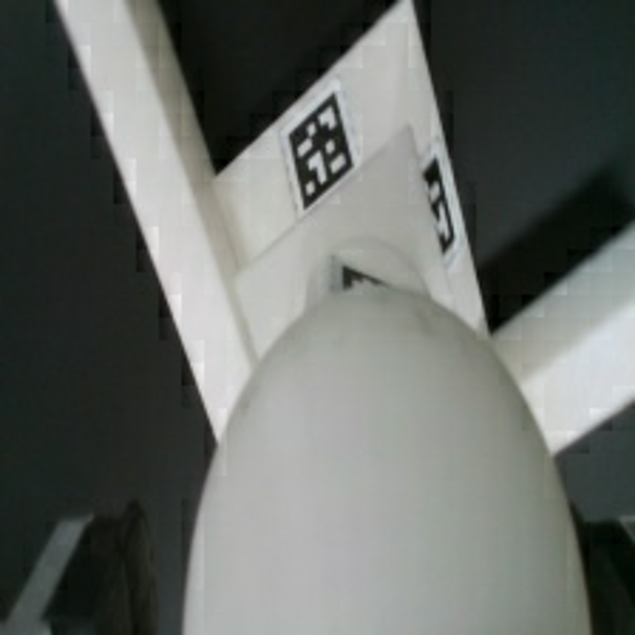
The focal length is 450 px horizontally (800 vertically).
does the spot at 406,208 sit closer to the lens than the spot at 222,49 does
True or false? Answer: True.
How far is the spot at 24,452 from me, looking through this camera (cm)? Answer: 21.5 cm.
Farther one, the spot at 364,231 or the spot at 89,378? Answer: The spot at 89,378.
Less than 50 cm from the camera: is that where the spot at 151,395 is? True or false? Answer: True.
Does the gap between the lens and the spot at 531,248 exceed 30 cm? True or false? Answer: False.
